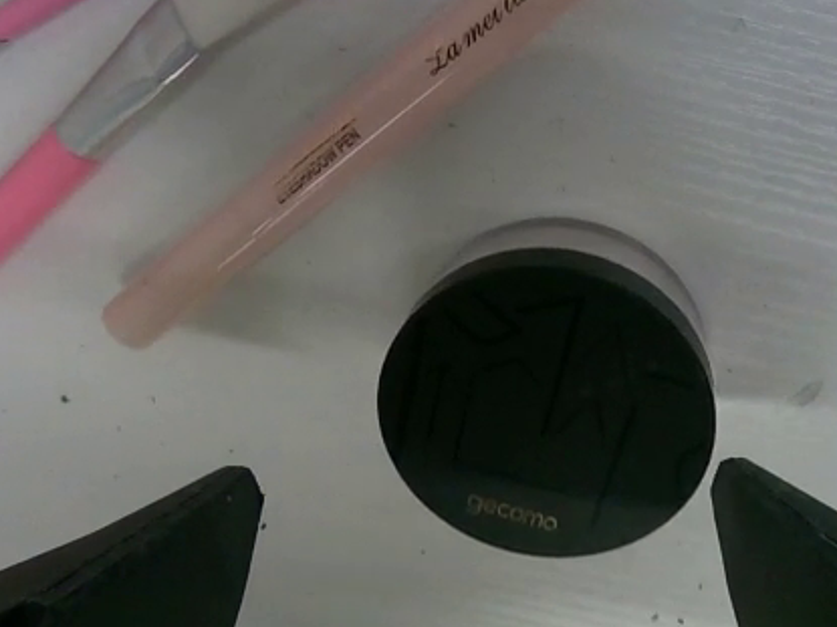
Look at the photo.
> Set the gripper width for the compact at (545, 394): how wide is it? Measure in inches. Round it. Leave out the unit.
2
